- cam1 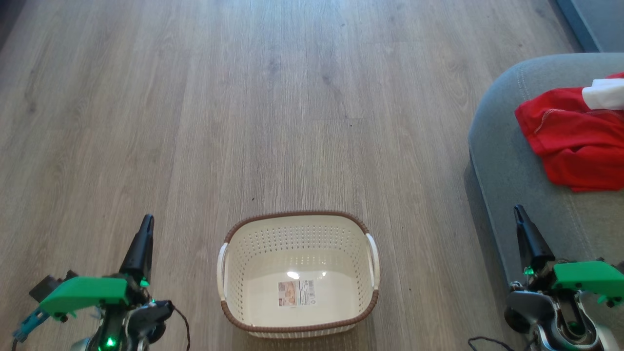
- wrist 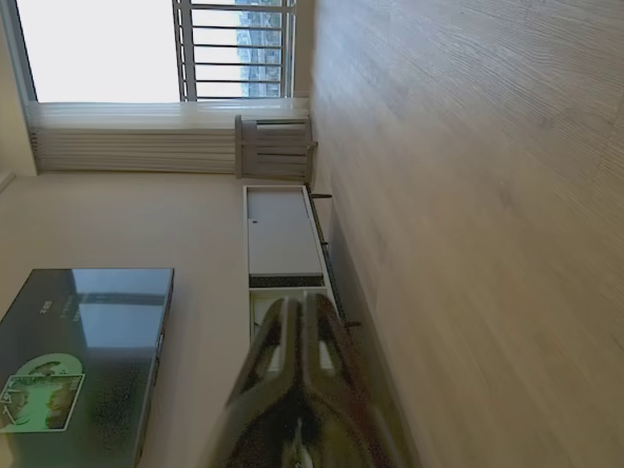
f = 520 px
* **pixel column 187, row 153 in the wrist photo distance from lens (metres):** 3.85
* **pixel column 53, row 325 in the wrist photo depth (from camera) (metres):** 2.29
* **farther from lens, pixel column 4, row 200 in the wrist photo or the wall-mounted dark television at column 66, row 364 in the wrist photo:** pixel column 4, row 200 in the wrist photo
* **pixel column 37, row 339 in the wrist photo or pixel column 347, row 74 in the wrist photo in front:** pixel column 37, row 339 in the wrist photo
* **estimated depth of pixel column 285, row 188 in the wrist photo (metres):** 2.93
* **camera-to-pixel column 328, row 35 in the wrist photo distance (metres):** 3.06
